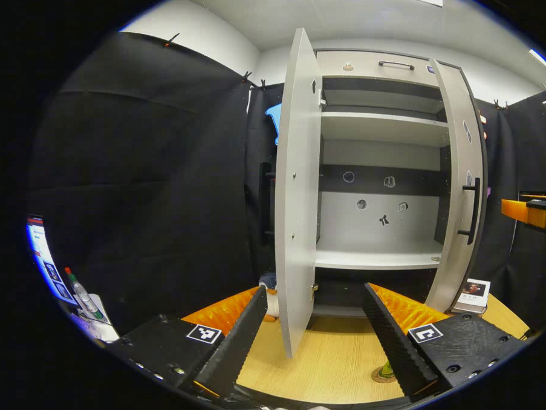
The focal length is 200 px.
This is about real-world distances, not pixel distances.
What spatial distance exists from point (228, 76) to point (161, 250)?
3.412 feet

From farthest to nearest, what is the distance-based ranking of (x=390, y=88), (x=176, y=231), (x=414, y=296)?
(x=176, y=231) > (x=414, y=296) > (x=390, y=88)

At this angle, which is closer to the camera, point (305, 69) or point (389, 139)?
point (305, 69)

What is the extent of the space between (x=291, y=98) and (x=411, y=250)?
1.978 feet

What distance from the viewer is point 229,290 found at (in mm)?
1012

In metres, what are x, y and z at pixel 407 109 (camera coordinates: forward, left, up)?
(0.519, -0.490, 0.423)

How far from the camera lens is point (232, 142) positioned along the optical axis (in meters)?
0.99

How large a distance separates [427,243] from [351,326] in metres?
0.45

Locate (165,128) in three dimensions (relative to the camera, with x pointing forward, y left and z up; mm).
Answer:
(657, 464, 343)

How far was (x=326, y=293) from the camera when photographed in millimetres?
586

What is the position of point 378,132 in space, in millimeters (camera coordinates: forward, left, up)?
(502, -320, 265)

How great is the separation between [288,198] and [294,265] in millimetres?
124

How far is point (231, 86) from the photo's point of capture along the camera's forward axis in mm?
887

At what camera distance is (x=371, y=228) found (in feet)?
2.13

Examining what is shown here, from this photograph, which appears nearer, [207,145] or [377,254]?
[377,254]

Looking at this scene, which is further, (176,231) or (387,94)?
(176,231)

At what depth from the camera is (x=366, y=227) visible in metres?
0.66

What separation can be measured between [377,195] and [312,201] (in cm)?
37.5

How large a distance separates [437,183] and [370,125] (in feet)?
1.31

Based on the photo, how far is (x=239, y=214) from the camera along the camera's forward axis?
3.572 feet

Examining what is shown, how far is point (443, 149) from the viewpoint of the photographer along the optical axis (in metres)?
0.48

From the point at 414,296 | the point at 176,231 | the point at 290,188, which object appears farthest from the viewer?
the point at 176,231

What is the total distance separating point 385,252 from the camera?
50.7 centimetres
